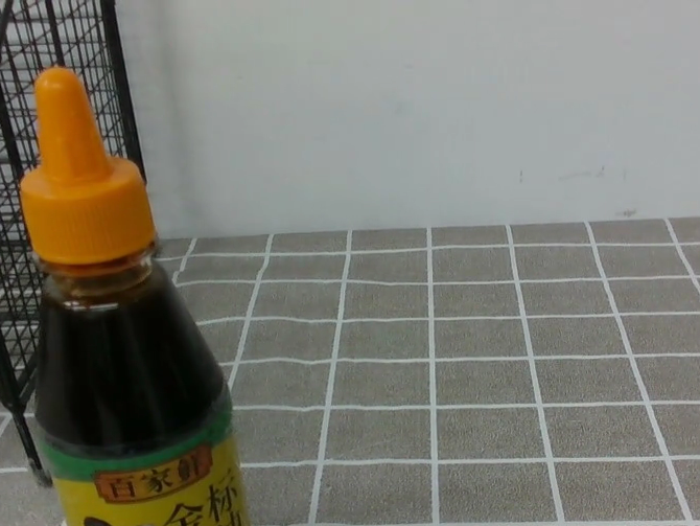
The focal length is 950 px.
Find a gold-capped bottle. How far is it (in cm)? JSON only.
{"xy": [132, 385], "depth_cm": 26.5}
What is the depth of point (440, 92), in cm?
55.3
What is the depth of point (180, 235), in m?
0.606
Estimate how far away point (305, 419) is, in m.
0.433
